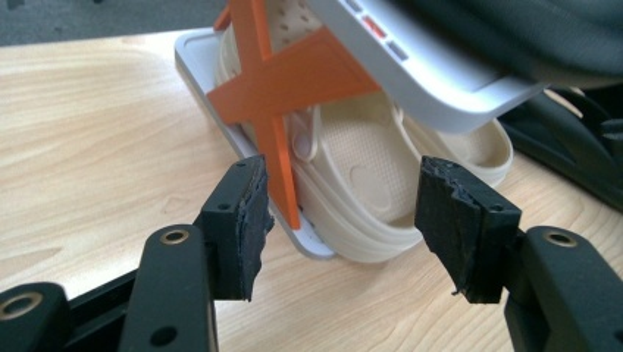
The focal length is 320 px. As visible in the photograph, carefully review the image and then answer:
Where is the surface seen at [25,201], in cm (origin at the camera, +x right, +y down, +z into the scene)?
(-19.0, 1.8, 21.1)

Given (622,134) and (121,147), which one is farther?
(622,134)

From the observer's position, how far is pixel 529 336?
6.3 centimetres

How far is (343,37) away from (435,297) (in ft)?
0.717

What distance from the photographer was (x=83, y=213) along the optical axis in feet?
0.710

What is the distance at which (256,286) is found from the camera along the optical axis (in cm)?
22.2

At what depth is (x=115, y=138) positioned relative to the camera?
25.1 centimetres

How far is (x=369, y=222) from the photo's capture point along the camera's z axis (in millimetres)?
200

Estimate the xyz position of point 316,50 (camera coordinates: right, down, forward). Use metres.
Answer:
(0.003, -0.056, 0.141)

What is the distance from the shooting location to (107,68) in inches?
11.16

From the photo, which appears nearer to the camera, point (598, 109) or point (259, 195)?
point (259, 195)

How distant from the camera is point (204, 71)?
0.983ft

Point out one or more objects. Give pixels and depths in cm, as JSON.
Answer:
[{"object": "orange cross brace", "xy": [294, 81], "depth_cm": 16.3}]

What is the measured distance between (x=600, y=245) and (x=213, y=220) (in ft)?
1.383

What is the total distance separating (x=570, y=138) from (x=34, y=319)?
0.433 metres

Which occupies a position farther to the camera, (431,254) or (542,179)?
(542,179)

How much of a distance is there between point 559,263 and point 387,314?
0.643 feet

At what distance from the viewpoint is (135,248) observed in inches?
8.42
